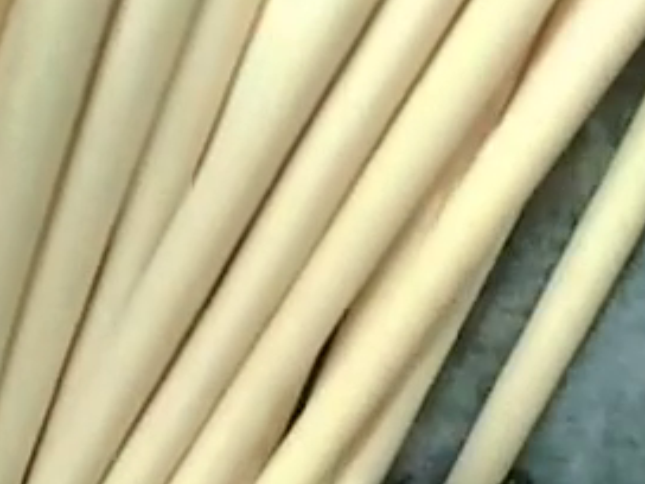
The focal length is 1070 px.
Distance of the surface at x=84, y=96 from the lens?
0.10 m
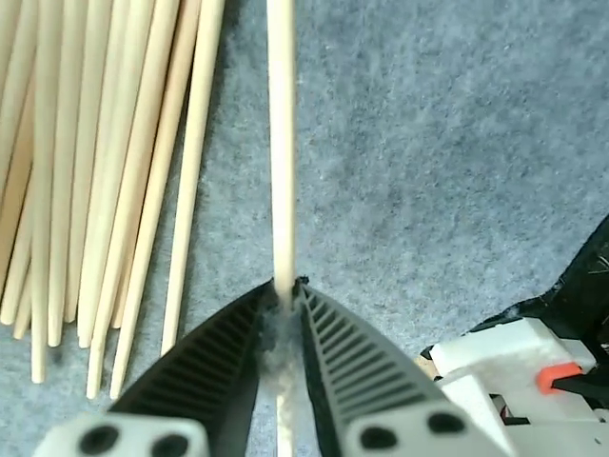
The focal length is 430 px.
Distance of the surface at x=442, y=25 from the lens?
0.13 m
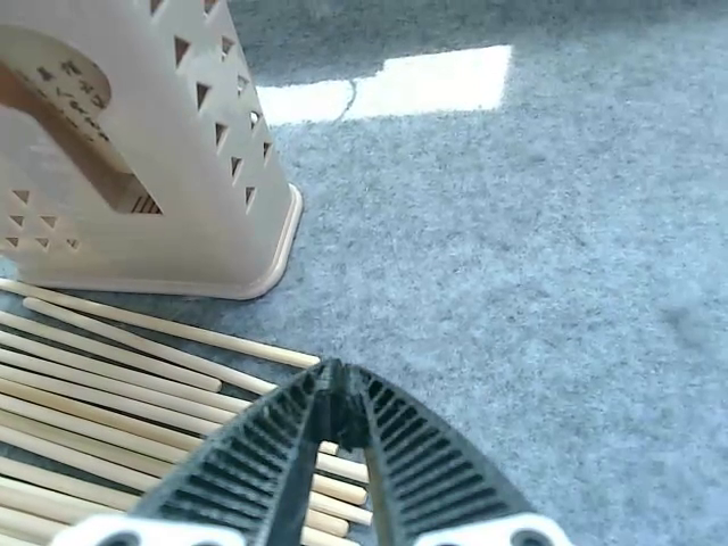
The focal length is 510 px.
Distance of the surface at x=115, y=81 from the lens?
0.15 m
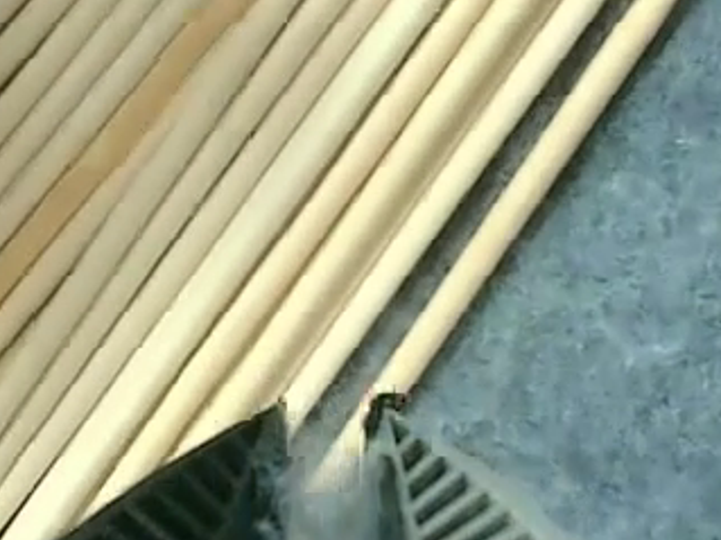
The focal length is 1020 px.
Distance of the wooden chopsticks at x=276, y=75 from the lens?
0.17 m
